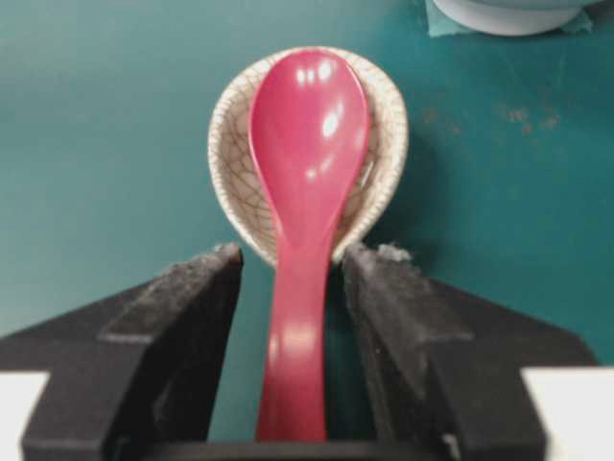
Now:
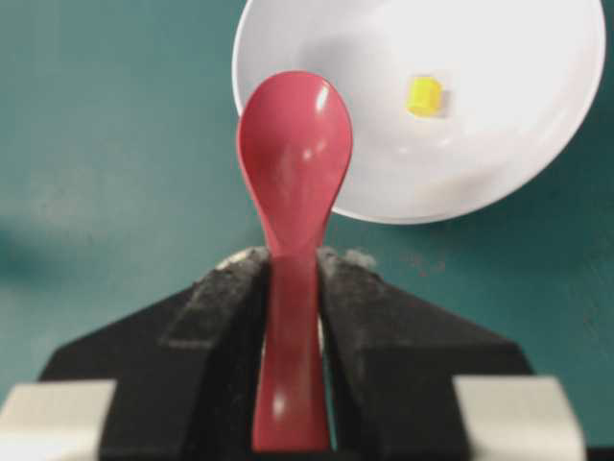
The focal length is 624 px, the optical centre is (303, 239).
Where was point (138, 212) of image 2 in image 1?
[150, 53]
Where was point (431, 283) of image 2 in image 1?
[540, 134]
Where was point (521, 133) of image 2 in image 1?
out of view
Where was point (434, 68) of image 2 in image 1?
out of view
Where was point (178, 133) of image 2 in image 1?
out of view
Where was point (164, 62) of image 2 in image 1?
out of view
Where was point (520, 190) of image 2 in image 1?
out of view
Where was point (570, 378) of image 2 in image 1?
out of view
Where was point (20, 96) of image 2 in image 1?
out of view
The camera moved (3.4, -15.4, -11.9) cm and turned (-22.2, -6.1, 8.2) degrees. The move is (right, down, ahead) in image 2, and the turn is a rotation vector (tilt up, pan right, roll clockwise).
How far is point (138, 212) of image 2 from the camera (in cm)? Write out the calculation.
In image 1: (150, 53)
Lens distortion: small
With the camera's turn undone = (150, 53) rotated by (22.2, 6.1, -8.2) degrees = (145, -225)
Parallax in y = -225 - 212 = -437 px
Pixels from centre = -225 - 239 = -464 px
Depth = (focal length * move down - pixels from centre * move ahead) / parallax = (624 * (-15.4) - (-464) * (-11.9)) / (-437) = (-9609.6 - 5521.6) / (-437) = -15131.2 / (-437) = 34.6 cm
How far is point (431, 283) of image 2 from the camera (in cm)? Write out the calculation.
In image 1: (540, 134)
Lens distortion: small
With the camera's turn undone = (540, 134) rotated by (22.2, 6.1, -8.2) degrees = (629, -210)
Parallax in y = -210 - 283 = -493 px
Pixels from centre = -210 - 239 = -449 px
Depth = (focal length * move down - pixels from centre * move ahead) / parallax = (624 * (-15.4) - (-449) * (-11.9)) / (-493) = (-9609.6 - 5343.1) / (-493) = -14952.7 / (-493) = 30.3 cm
